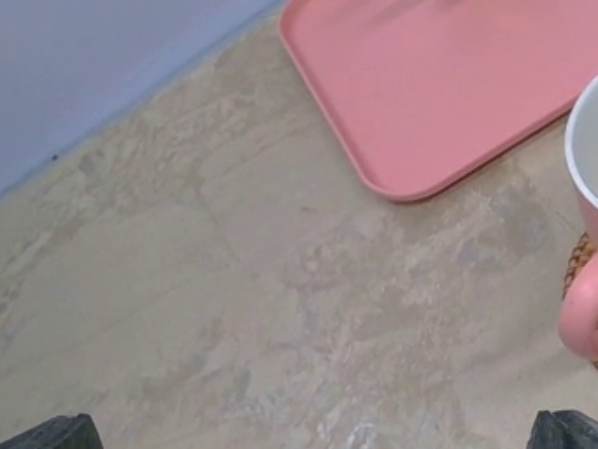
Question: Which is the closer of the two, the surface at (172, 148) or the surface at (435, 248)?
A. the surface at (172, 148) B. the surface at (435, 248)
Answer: B

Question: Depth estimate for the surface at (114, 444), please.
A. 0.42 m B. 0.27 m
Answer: A

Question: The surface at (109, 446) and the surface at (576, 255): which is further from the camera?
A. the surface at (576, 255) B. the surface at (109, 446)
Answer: B

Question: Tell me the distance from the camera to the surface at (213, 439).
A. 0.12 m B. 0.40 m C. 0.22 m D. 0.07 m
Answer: B

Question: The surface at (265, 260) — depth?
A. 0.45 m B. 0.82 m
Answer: A

